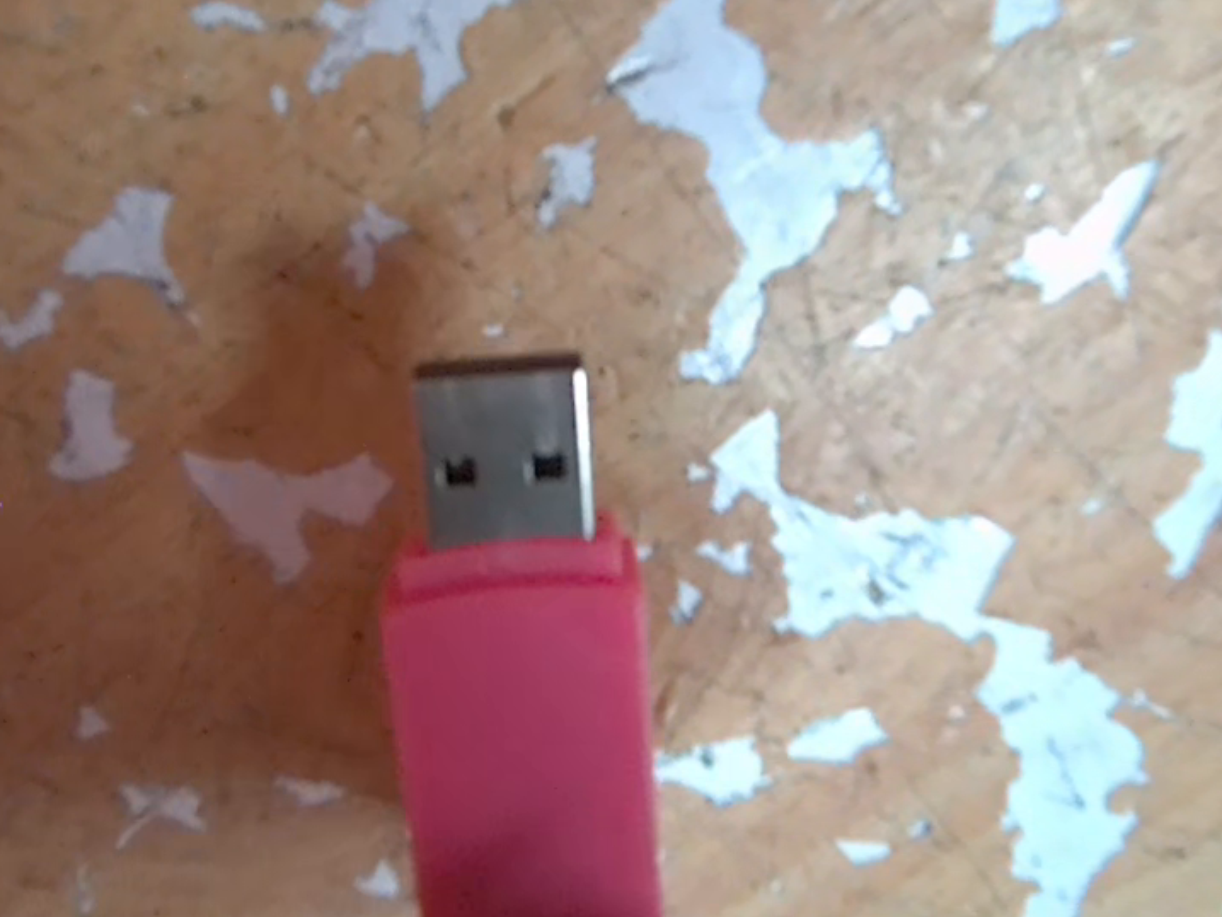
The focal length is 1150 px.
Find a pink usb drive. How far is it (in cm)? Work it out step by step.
Pixel: (513, 602)
Edge pixels: (392, 725), (649, 710)
Span in pixels = sqrt((649 - 392)^2 + (725 - 710)^2) = 257 px
Physical span ≈ 1.8 cm
Depth = focal length * physical span / span in pixels = 1150 * 1.8 / 257 = 8.1 cm
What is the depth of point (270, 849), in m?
0.109
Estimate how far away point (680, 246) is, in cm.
9.5
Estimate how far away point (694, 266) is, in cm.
9.5
